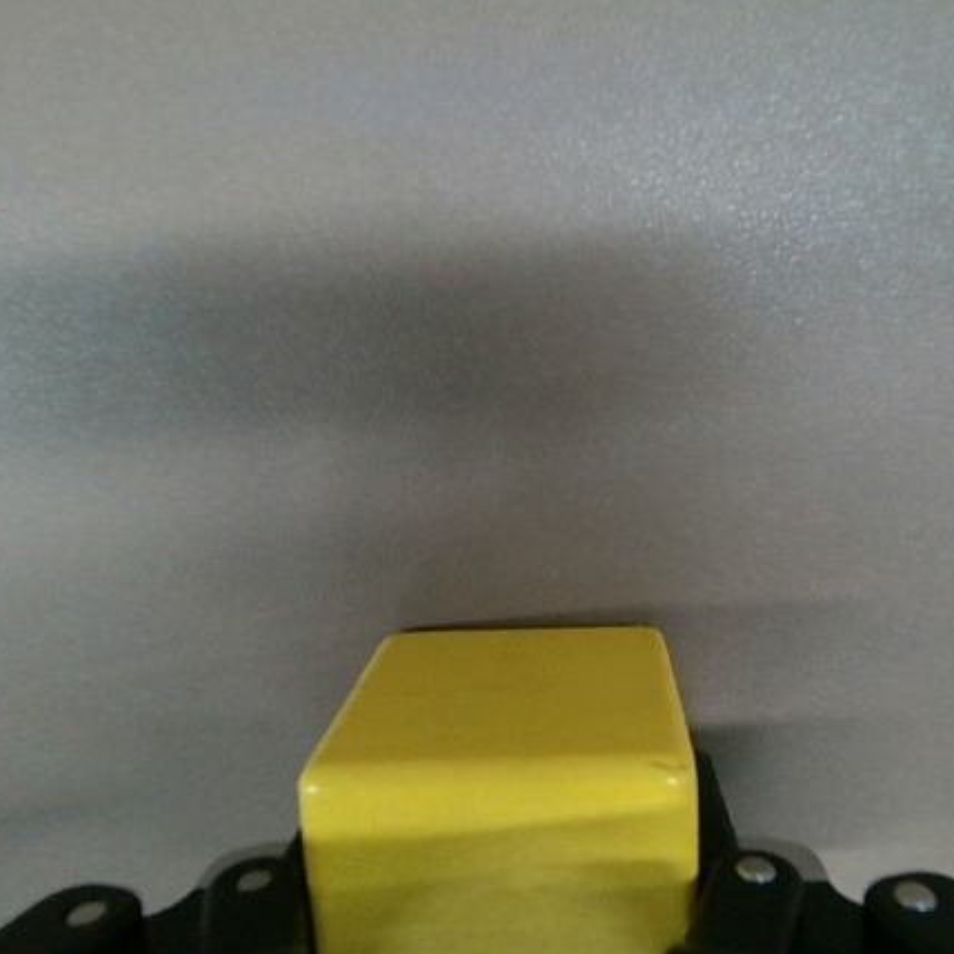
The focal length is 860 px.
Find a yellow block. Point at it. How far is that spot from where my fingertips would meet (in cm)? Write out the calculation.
Where the fingertips would meet: pixel (527, 792), depth: about 16.4 cm
Yellow block: pixel (501, 777), depth: about 10.5 cm
Ahead = object depth - fingertip depth = 10.5 - 16.4 = -5.9 cm
Right of the fingertips: about 0.1 cm
Down from the fingertips: about -2.3 cm
Distance = sqrt(ahead^2 + right^2 + down^2) = sqrt((-5.9)^2 + 0.1^2 + (-2.3)^2) = 6.3 cm
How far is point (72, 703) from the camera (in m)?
0.153
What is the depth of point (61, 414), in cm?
14.1
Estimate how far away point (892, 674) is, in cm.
15.0
